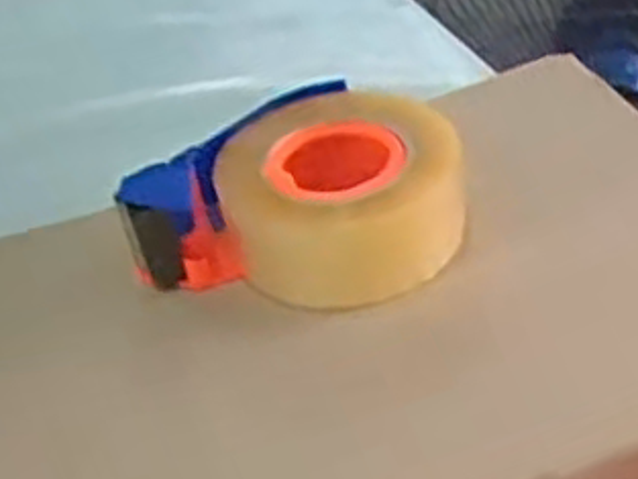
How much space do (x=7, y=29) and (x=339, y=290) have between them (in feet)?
1.531

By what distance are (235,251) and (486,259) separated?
0.144 meters

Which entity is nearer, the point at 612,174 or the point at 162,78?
the point at 612,174

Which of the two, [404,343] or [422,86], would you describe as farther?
[422,86]

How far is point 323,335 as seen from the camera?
593 millimetres

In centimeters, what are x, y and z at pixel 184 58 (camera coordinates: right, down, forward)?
(-9.2, -12.5, 81.7)

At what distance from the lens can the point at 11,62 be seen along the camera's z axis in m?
0.897

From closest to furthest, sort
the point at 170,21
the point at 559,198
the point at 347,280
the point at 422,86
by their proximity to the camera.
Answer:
the point at 347,280, the point at 559,198, the point at 422,86, the point at 170,21

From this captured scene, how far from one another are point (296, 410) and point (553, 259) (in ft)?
0.553

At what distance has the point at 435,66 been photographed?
0.757 meters

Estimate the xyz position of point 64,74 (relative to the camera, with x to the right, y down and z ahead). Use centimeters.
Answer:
(-17.5, -11.3, 82.3)

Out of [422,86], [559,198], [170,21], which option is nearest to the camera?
[559,198]

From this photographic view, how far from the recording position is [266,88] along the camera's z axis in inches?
30.37

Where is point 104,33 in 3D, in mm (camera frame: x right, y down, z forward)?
(-156, -150, 873)

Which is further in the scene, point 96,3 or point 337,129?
point 96,3

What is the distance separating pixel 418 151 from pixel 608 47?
1.385ft

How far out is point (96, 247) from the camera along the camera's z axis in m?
0.634

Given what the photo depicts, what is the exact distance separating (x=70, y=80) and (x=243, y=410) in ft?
1.079

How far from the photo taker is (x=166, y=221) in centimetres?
59.3

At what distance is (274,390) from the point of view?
58.3 cm

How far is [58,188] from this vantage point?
0.787 metres

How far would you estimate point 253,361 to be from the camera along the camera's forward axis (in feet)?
1.935

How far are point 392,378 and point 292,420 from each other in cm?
5.7
